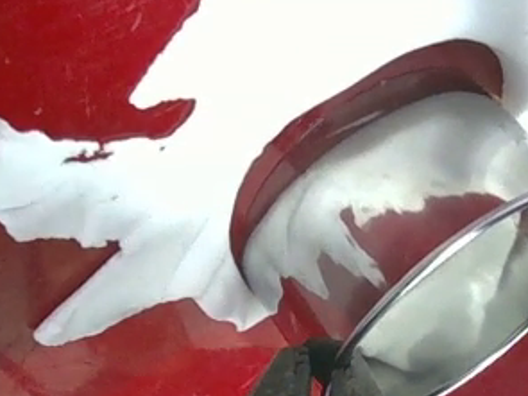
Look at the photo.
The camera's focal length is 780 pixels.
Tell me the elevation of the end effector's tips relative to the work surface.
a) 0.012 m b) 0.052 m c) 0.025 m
c

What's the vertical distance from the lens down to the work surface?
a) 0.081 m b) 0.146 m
a

